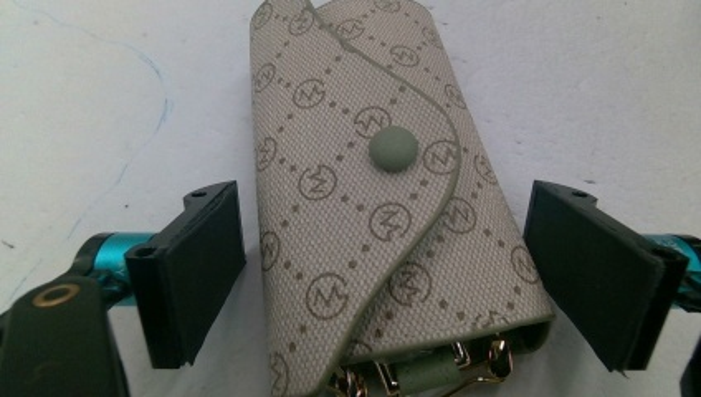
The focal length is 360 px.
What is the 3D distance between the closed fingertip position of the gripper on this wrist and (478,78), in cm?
6.4

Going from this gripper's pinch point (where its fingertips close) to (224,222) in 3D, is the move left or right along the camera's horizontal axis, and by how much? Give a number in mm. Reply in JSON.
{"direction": "left", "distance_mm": 38}

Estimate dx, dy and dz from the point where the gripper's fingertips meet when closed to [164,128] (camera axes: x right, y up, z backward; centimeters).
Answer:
(-7.1, 3.1, -0.4)

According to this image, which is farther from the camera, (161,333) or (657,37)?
(657,37)

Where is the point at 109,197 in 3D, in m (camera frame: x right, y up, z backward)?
(-0.072, 0.000, -0.107)

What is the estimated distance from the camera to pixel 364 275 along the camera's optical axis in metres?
0.066

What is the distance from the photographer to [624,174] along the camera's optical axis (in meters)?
0.110

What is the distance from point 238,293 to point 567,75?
13.3 cm

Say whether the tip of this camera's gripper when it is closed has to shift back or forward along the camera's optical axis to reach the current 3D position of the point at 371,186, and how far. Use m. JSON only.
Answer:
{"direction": "back", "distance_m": 0.040}

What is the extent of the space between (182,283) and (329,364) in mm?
30

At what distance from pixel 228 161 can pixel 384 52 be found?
0.057 metres

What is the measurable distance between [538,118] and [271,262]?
0.100 m

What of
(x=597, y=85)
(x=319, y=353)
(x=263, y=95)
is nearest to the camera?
(x=319, y=353)

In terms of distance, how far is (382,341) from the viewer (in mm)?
65

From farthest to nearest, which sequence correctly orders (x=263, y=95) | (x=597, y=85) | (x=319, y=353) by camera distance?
(x=597, y=85) > (x=263, y=95) > (x=319, y=353)

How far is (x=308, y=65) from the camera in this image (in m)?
0.089

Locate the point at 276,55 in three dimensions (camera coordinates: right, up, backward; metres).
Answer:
(-0.019, 0.038, -0.094)

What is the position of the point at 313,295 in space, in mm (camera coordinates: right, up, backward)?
(-7, -18, -67)

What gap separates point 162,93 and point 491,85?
116mm

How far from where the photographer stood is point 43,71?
0.129m

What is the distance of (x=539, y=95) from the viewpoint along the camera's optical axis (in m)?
0.124

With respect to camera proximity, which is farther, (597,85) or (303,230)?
(597,85)

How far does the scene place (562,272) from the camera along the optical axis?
0.252 ft

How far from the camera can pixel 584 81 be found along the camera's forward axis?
0.127m

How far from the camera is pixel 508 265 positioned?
7.3 cm

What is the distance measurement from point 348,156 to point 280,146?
0.017 metres

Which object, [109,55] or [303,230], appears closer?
[303,230]
